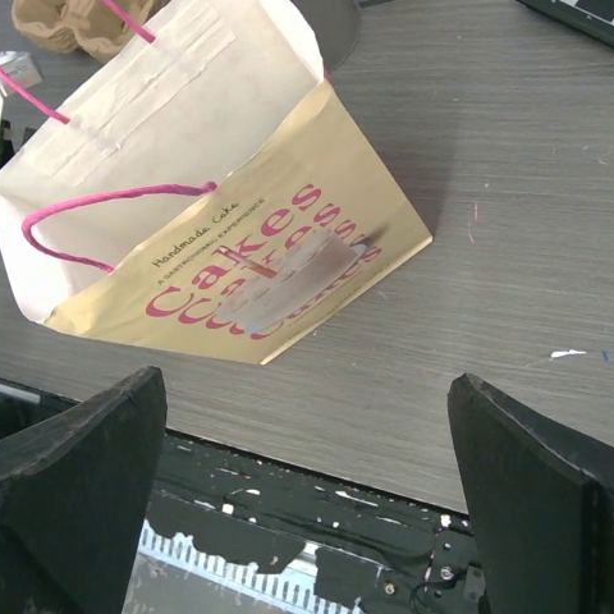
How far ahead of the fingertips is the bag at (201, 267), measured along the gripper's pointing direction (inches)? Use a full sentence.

The forward distance from the fingertips along the approach axis to the bag at (201, 267) is 6 inches.

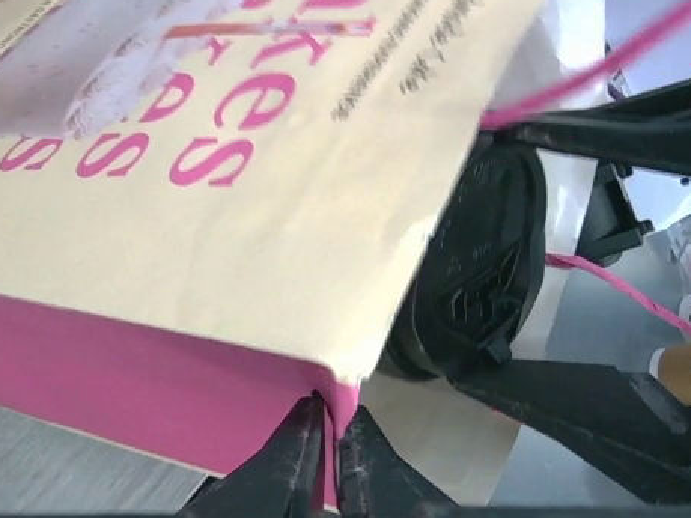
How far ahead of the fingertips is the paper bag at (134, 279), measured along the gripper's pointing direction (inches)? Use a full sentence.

The forward distance from the fingertips along the approach axis to the paper bag is 1 inch.

